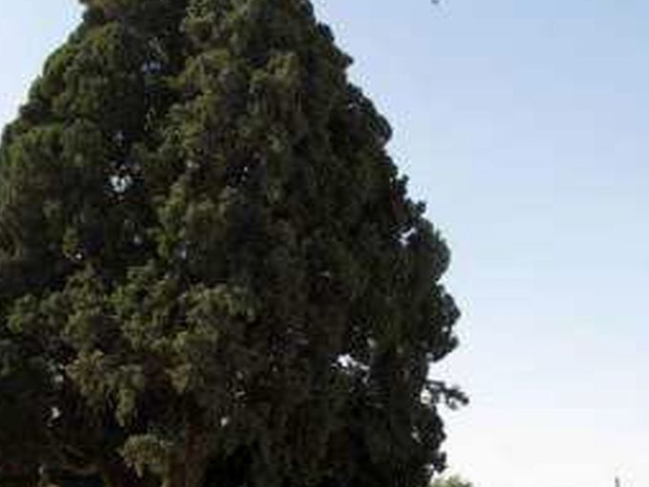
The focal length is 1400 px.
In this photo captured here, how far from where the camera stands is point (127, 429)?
20.4 metres

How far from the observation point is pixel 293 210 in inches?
787

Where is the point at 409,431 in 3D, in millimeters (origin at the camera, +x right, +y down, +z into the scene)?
(1287, 2850, 21288)

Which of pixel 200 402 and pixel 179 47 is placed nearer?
pixel 200 402

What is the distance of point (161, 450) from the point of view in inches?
733

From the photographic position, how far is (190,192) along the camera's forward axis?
19.8 meters

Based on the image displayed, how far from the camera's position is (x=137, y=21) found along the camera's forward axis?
22080mm

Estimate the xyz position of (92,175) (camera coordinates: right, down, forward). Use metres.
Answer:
(-3.48, -1.02, 20.82)

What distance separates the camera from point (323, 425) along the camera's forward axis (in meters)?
19.6

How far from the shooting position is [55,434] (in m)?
20.5

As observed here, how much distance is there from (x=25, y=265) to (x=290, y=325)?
15.2ft

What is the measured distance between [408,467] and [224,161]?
5540 mm

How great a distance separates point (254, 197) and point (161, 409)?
332 cm

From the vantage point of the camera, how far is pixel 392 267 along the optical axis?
2112 cm

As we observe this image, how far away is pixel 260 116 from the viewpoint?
19686mm

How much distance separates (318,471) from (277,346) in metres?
2.30

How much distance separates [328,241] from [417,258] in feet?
7.67

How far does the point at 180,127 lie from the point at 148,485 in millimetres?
5461

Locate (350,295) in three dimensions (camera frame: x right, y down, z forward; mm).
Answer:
(365, 742, 19941)
